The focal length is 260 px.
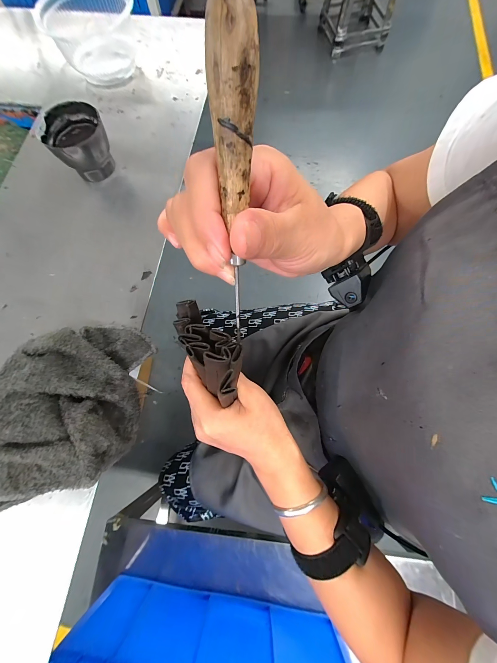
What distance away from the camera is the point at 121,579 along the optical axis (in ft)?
1.702

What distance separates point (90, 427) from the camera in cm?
19.8

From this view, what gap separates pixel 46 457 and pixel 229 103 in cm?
25.1

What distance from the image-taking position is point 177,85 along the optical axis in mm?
344

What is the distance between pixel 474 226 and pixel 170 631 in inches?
26.79

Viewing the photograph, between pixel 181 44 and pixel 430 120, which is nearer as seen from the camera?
pixel 181 44

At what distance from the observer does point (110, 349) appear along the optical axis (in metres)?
0.231

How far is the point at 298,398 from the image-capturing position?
0.370 m

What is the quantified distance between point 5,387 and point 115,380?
2.91 inches

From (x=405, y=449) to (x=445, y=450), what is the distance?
0.081 ft

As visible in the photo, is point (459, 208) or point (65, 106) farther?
point (65, 106)

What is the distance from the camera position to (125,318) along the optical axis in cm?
25.2

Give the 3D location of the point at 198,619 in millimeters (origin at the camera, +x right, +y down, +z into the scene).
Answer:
(-90, 514, 456)

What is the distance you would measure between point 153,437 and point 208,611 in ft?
2.316

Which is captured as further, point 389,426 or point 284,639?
point 284,639

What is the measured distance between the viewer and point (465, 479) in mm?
128

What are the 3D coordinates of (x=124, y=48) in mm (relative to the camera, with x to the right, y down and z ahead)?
(-173, -396, 358)

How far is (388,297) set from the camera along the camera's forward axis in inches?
7.97

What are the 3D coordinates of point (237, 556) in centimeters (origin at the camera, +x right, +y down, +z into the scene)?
(-2.4, 47.9, 54.5)

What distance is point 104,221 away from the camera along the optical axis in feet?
0.943

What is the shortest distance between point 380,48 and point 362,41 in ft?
0.379

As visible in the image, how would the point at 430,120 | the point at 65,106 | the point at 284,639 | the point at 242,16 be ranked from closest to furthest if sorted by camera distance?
the point at 242,16 → the point at 65,106 → the point at 284,639 → the point at 430,120

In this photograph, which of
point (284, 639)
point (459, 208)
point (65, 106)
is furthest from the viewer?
point (284, 639)
